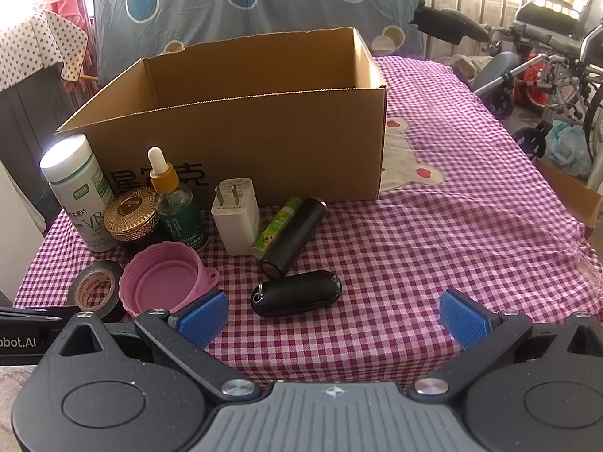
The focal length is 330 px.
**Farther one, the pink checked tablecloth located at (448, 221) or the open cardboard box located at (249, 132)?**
the pink checked tablecloth

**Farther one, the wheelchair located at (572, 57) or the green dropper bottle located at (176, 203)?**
the wheelchair

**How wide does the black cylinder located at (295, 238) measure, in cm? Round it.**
2 cm

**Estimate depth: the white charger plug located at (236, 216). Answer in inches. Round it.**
9 in

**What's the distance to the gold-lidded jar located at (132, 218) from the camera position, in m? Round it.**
0.23 m

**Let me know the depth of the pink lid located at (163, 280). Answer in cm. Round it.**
24 cm

